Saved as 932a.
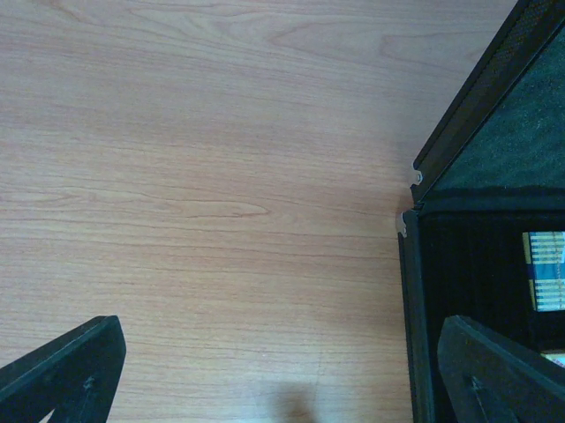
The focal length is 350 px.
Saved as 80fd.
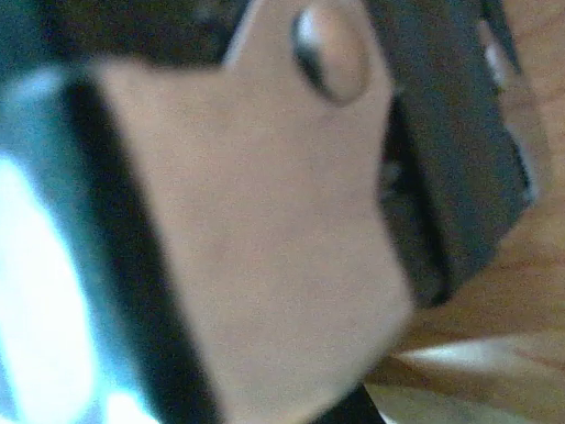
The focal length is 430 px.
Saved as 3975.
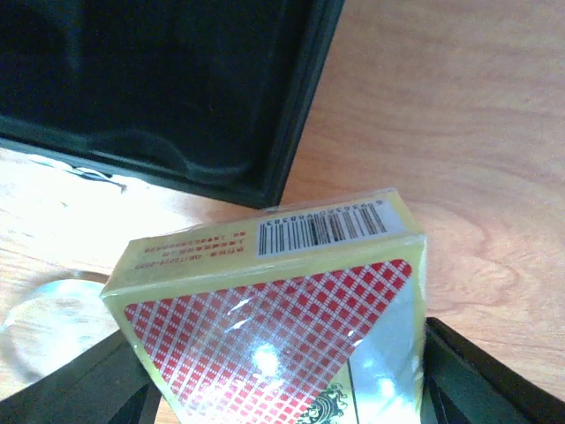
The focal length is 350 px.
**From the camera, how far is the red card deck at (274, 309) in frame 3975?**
2.7 inches

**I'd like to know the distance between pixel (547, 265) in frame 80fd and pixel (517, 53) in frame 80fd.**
1.2 inches

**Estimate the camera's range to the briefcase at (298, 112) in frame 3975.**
3.2 inches

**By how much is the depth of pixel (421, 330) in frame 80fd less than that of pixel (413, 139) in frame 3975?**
1.4 inches

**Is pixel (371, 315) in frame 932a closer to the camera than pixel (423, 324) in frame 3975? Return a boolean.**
false

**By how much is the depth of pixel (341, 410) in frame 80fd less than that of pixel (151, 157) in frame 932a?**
9.7 inches

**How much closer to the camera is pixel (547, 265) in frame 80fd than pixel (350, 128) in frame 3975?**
2.0 inches

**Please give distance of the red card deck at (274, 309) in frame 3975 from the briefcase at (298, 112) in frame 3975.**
1.8 inches

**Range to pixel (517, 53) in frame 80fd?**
2.3 inches

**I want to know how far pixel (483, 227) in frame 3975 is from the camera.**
5.2 inches

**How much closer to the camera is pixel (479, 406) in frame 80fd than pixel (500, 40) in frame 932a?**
4.0 inches

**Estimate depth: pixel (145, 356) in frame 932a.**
10.8 inches

